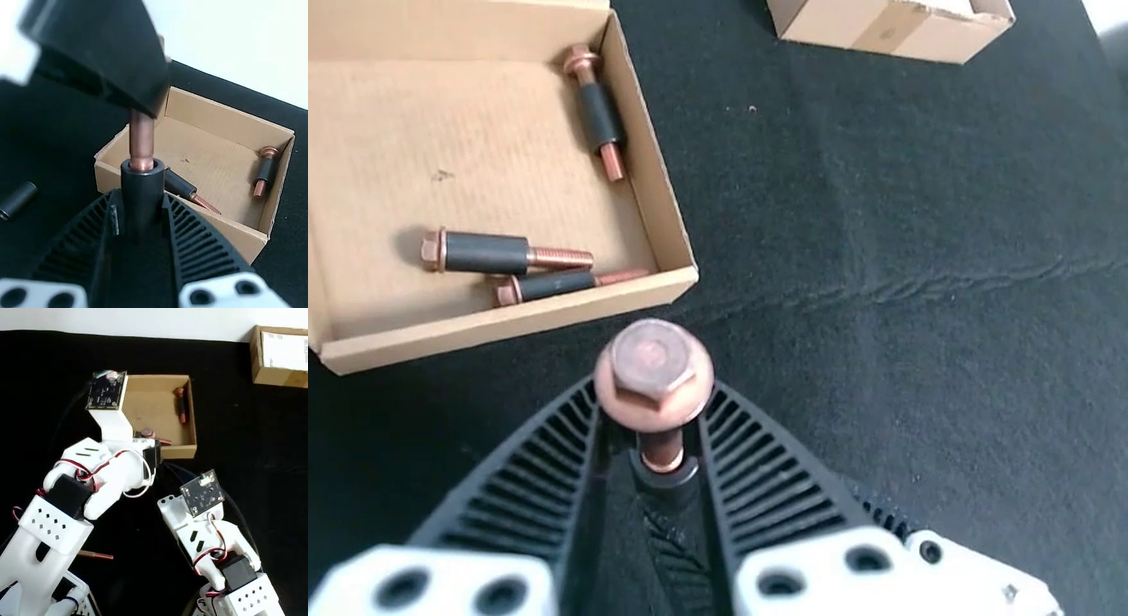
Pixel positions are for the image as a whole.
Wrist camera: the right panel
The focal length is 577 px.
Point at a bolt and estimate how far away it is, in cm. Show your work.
Location: (655, 370)
Opposite edges: (618, 423), (708, 355)
Size in pixels = √((708 - 618)² + (423 - 355)²) = 113 px
True size ≈ 2.1 cm
Distance from the camera = focal length · true size / size in pixels = 577 · 2.1 / 113 = 10.7 cm
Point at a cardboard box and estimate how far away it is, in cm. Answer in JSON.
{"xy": [476, 143], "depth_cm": 30.3}
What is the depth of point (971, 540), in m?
0.303
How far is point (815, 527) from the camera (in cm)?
8.5
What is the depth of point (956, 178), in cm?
43.8
